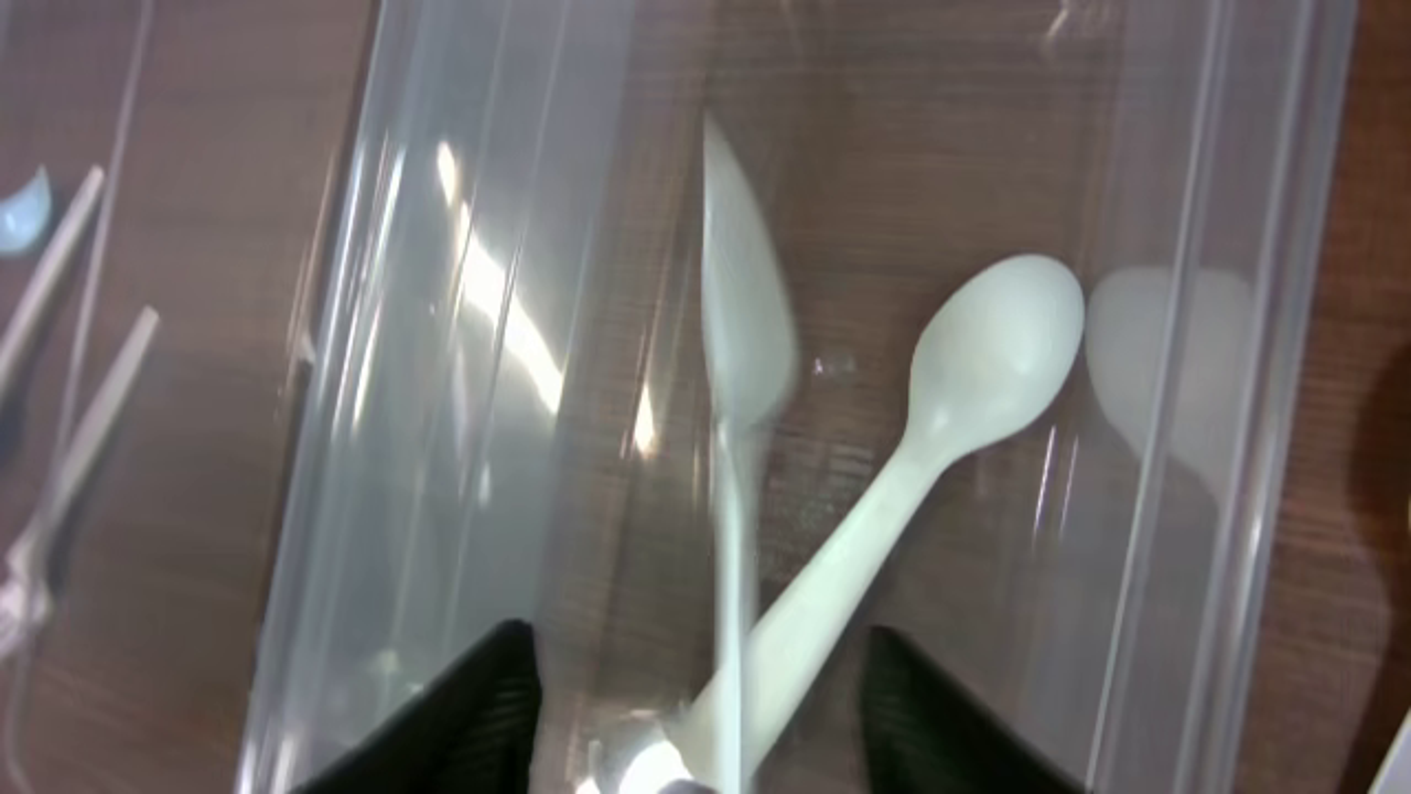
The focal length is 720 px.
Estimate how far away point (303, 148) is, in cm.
26.9
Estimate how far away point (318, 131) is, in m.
0.268
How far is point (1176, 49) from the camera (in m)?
0.178
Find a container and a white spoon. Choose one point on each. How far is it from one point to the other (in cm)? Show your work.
Container: pixel (1099, 133), depth ≈ 18.1 cm
White spoon: pixel (997, 349), depth ≈ 16.9 cm
Difference in the image plane ≈ 6.4 cm
Depth difference = 18.1 - 16.9 = 1.2 cm
Total distance = sqrt(difference in the image plane^2 + depth difference^2) = sqrt(6.4^2 + 1.2^2) = 6.5 cm
